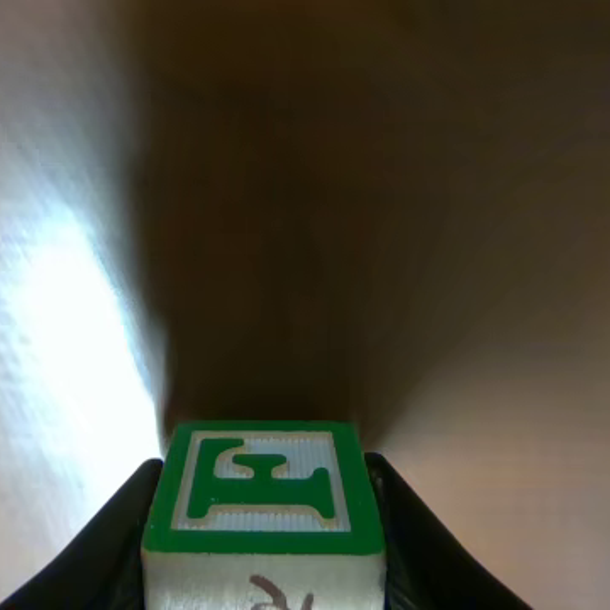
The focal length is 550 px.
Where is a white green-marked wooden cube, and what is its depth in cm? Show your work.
Position in the image: (265, 532)
Edge pixels: (149, 515), (377, 515)
Apparent span = 377 − 149 = 228 px
Actual span ≈ 3.1 cm
Distance from the camera = focal length × actual span ÷ apparent span = 550 × 3.1 ÷ 228 = 7.5 cm
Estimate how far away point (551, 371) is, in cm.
9.3
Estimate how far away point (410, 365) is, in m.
0.092
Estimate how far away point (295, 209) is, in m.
0.079
